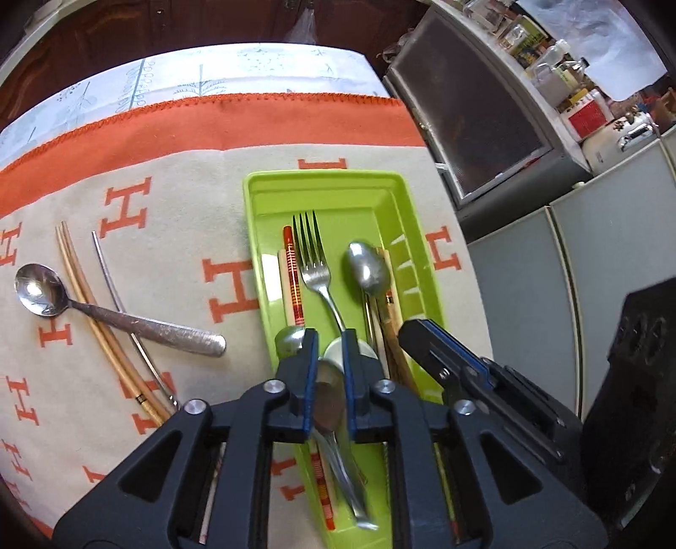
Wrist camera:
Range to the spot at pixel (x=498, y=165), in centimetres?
46.7

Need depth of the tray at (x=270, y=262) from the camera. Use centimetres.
17.7

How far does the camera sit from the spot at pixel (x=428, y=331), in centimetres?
12.6

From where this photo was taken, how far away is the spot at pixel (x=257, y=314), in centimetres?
16.8

